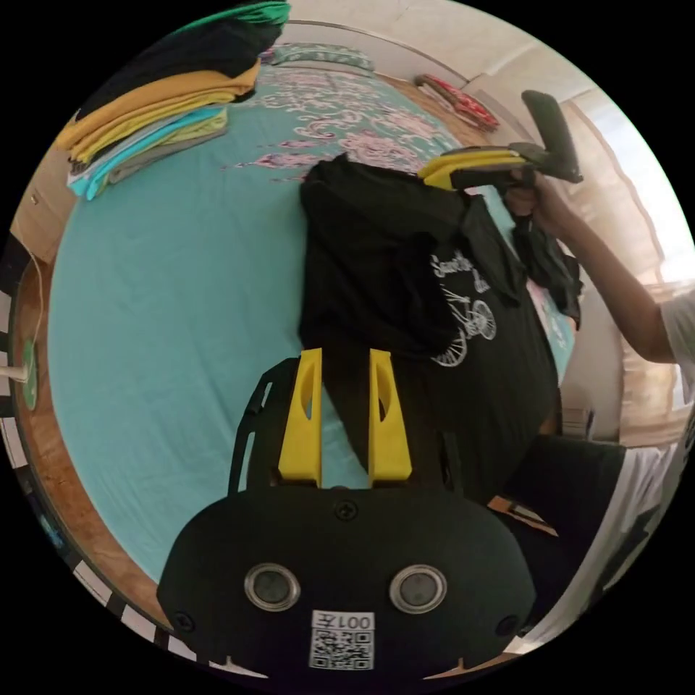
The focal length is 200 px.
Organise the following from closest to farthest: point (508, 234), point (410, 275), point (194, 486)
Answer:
point (194, 486) < point (410, 275) < point (508, 234)

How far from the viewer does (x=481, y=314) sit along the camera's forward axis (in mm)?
288

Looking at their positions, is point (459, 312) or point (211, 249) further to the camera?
point (459, 312)

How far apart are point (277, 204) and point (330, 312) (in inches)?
6.30

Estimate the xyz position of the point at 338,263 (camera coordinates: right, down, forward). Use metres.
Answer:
(-0.015, -0.103, 0.218)

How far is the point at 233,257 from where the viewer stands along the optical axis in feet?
0.602

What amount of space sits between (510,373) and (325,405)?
0.321 metres

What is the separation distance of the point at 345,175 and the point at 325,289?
0.648ft

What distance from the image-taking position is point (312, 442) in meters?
0.071

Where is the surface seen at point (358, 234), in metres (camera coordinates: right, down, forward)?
(0.009, -0.150, 0.230)

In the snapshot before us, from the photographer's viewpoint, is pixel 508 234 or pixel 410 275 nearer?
pixel 410 275

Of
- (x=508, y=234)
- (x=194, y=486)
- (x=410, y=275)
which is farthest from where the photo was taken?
(x=508, y=234)

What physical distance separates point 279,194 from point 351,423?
291mm

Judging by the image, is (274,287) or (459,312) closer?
(274,287)

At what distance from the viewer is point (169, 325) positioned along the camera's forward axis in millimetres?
155

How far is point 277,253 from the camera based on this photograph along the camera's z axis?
0.655 ft

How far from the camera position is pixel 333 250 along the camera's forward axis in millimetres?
215

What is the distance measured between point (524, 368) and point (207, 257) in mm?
534

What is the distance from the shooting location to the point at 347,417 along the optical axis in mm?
197

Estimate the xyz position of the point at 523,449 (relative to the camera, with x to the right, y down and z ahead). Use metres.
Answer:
(0.335, 0.187, 0.286)

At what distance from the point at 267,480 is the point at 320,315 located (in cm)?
16.8

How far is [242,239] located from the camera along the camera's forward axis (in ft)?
0.617

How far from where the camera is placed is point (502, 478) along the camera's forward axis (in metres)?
0.259
